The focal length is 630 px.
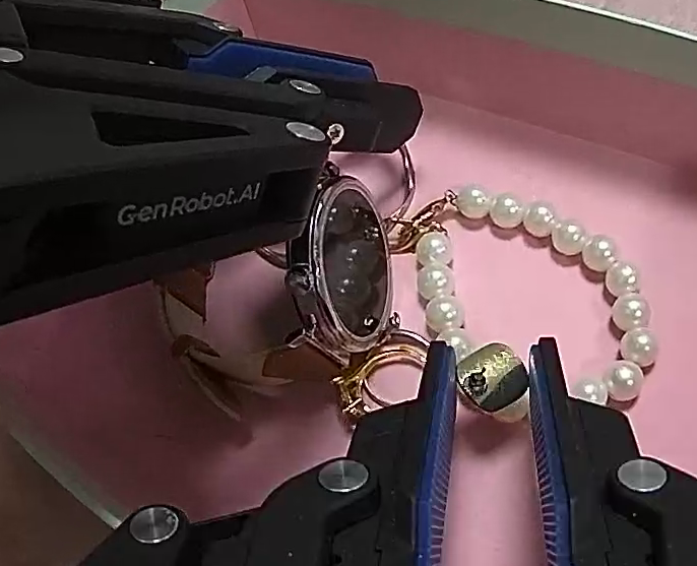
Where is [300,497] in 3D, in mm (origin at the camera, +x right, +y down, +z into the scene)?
(-8, 29, 81)

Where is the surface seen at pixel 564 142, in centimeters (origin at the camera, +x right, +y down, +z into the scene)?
(6.2, -4.1, 17.0)

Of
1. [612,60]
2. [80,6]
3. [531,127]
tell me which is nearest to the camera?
[80,6]

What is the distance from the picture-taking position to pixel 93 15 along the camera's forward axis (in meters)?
0.119

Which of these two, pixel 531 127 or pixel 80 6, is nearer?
pixel 80 6

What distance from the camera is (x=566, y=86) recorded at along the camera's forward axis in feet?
0.513

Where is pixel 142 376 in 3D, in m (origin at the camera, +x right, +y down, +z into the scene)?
(-0.057, 0.026, 0.163)

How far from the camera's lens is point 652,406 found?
131mm

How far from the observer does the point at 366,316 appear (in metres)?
0.142

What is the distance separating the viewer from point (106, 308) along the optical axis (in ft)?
0.578

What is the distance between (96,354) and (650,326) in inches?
5.90

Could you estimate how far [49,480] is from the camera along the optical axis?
0.152 metres

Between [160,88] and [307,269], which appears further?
[307,269]

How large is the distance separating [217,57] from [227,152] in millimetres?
66

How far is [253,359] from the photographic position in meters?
0.141

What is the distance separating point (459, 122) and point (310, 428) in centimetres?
10.0

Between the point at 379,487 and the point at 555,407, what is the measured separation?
0.032 meters

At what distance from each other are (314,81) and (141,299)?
0.273 feet

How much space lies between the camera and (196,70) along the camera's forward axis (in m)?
0.136

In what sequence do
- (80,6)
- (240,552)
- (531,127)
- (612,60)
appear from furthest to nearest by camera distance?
(531,127) > (612,60) > (80,6) > (240,552)

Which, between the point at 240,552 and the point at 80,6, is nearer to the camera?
the point at 240,552

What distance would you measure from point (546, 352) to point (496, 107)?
9.4 centimetres

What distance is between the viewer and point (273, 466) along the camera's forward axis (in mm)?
146
